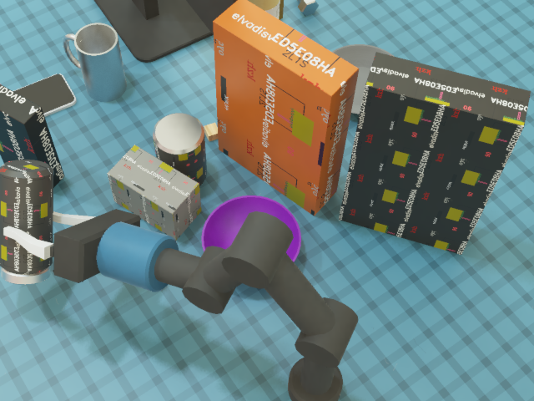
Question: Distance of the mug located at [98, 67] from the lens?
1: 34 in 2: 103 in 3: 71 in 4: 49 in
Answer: 4

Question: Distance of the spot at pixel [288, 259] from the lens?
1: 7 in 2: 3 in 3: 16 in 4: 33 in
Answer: 4

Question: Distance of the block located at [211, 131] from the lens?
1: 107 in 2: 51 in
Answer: 2

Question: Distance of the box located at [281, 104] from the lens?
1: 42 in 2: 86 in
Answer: 1

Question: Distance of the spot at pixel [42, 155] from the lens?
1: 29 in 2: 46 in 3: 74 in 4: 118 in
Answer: 2

